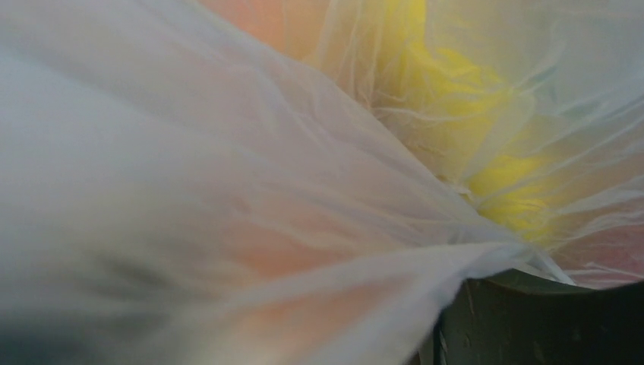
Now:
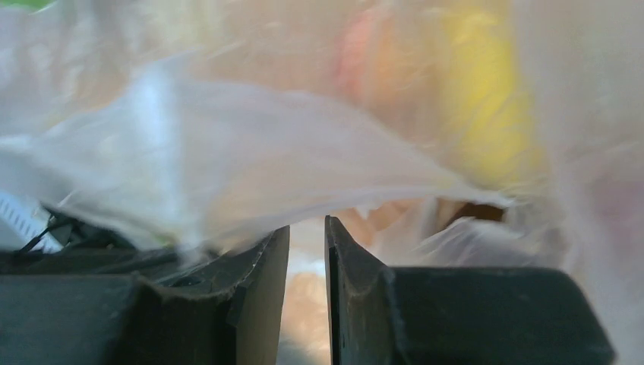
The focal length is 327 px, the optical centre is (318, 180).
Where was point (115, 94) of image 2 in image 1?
out of view
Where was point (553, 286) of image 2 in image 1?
on the gripper
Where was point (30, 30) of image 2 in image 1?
out of view
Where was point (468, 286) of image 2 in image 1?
on the gripper
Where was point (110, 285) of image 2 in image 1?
on the gripper
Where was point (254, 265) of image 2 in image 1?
on the gripper
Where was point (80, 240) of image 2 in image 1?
out of view
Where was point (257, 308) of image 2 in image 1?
on the gripper
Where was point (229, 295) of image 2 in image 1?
on the gripper
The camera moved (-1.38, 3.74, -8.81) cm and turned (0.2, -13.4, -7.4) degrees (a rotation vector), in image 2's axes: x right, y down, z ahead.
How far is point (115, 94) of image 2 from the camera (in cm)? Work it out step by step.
Same point in image 1: out of view, so can't triangulate
Estimated depth ≈ 32.1 cm
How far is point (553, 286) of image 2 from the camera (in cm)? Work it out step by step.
Same point in image 1: it moves with the camera, so can't triangulate
Estimated depth ≈ 3.3 cm
